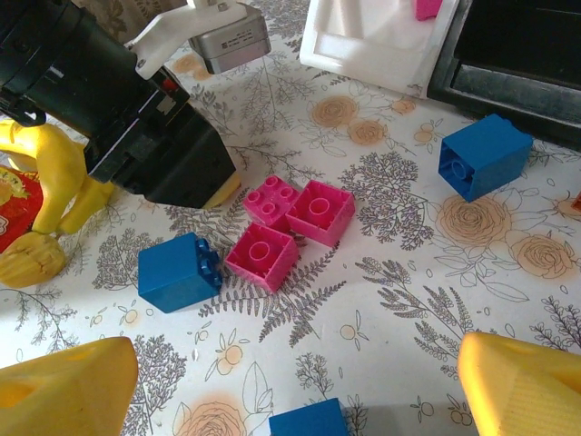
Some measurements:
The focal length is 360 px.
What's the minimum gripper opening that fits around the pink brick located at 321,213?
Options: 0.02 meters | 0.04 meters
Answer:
0.04 meters
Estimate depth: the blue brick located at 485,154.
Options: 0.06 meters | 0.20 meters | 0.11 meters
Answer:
0.20 meters
